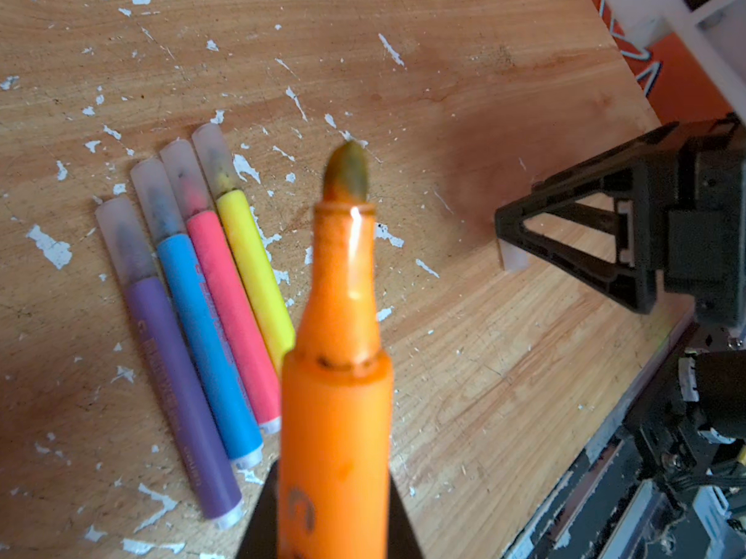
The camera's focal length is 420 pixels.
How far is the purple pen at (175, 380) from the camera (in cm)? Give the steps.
Real size ≈ 13.8 cm
Edge pixels: (109, 201), (230, 527)
Apparent size = √((230 − 109)² + (527 − 201)²) = 348 px
Distance = focal length × real size / apparent size = 420 × 13.8 / 348 = 16.7 cm
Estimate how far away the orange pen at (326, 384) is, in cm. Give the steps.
Real size ≈ 1.4 cm
Edge pixels: (282, 383), (393, 387)
Apparent size = √((393 − 282)² + (387 − 383)²) = 111 px
Distance = focal length × real size / apparent size = 420 × 1.4 / 111 = 5.3 cm
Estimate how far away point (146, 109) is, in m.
0.211
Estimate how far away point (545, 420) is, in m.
0.269
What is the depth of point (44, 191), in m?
0.179
